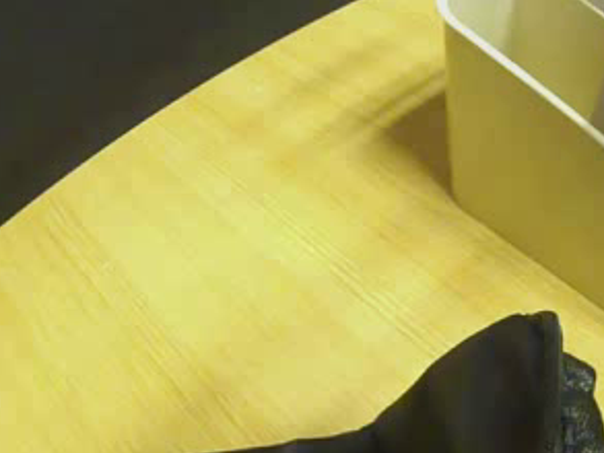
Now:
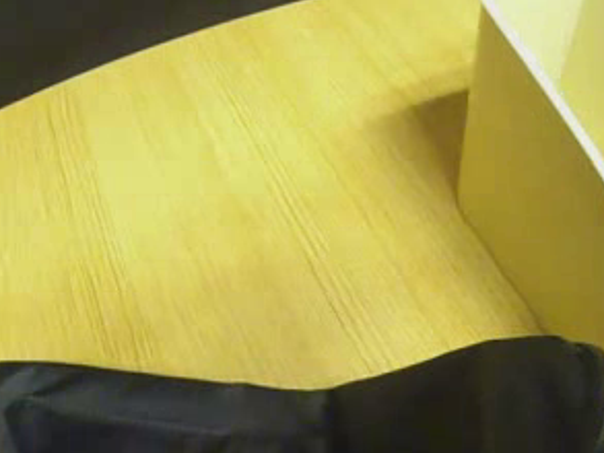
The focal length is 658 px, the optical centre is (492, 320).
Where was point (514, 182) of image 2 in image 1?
[509, 167]
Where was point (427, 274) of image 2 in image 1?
[457, 270]
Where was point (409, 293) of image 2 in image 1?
[450, 290]
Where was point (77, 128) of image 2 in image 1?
[78, 227]
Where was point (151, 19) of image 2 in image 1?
[113, 110]
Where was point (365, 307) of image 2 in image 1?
[418, 311]
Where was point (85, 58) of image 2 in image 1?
[61, 161]
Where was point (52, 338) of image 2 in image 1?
[138, 419]
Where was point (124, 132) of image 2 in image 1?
[127, 219]
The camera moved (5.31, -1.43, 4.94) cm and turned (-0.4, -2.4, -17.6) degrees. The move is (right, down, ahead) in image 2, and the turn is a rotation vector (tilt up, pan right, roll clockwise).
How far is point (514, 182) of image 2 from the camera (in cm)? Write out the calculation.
Same point in image 1: (509, 167)
Lens distortion: too large to triangulate
Depth ≈ 36.8 cm
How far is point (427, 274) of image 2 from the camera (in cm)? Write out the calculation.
Same point in image 1: (457, 270)
Lens distortion: too large to triangulate
Depth ≈ 43.4 cm
